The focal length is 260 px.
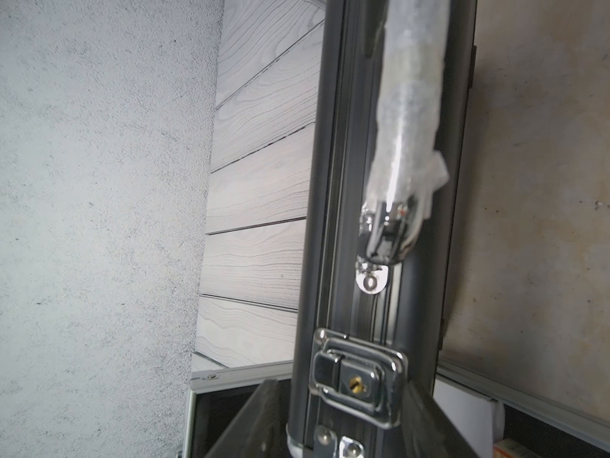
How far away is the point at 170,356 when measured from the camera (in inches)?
22.07

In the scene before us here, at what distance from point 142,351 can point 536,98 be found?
0.696 m

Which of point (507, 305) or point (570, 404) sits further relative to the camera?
point (507, 305)

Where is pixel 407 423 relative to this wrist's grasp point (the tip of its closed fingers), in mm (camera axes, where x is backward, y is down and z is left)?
(17, 2, -22)

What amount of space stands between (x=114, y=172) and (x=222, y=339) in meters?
0.374

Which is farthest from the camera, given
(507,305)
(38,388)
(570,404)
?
(38,388)

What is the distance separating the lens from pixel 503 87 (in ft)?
0.715

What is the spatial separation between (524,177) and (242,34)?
583mm

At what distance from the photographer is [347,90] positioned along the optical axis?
0.100 meters

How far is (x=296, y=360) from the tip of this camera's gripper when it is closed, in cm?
1.7

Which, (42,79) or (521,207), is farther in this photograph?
(42,79)

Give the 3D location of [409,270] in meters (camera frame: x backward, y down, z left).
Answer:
(-0.082, 0.013, -0.035)

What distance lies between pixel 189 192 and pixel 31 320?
0.319 meters

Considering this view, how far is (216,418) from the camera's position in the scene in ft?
0.595

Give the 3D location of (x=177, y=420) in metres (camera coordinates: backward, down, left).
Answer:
(-0.564, 0.386, 0.270)

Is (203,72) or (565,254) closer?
(565,254)

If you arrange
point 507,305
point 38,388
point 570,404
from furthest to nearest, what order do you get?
1. point 38,388
2. point 507,305
3. point 570,404

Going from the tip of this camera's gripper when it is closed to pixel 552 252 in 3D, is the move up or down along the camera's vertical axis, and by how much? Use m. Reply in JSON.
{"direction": "up", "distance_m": 0.040}

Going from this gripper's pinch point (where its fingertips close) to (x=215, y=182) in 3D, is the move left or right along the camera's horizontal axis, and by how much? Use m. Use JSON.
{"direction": "left", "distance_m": 0.198}

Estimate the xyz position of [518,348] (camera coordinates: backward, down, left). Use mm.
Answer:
(-178, 87, -167)

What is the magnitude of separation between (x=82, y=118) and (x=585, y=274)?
2.318ft

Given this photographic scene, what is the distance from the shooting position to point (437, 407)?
7.1cm

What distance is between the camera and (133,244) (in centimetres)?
53.9

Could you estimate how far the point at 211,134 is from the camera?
57.6 cm

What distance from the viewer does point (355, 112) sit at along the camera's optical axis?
0.097 metres

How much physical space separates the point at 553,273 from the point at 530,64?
161 mm

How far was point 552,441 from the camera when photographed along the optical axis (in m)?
0.133
